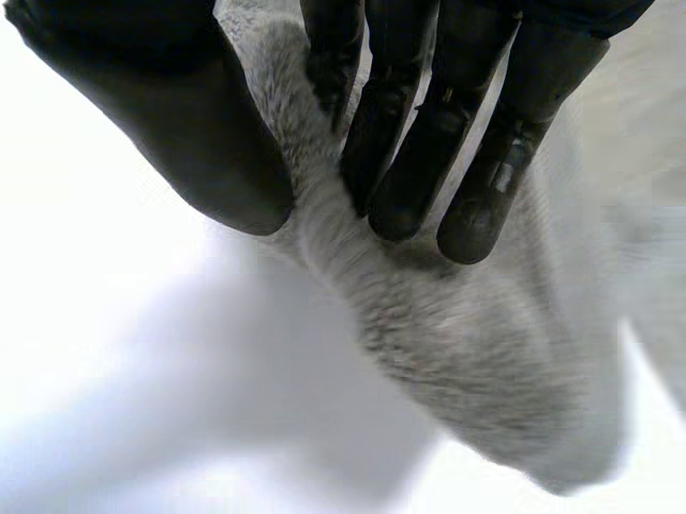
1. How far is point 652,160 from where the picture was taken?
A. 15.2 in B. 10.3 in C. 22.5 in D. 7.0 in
C. 22.5 in
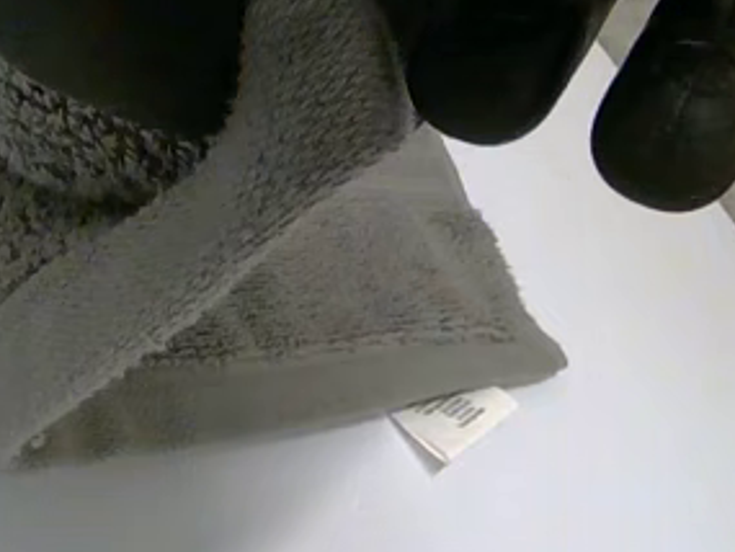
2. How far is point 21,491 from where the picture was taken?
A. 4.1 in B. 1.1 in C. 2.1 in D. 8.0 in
D. 8.0 in
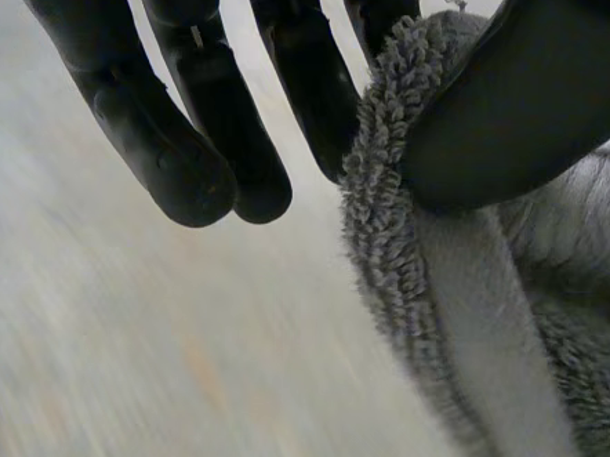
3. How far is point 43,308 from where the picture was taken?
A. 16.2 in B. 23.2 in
B. 23.2 in
